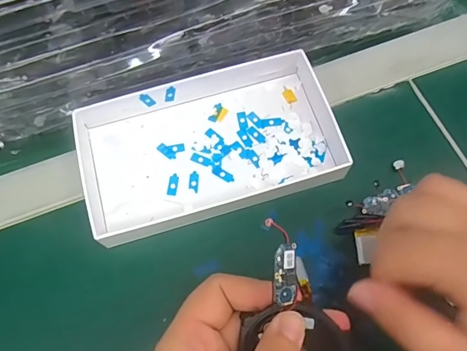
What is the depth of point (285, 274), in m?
0.186
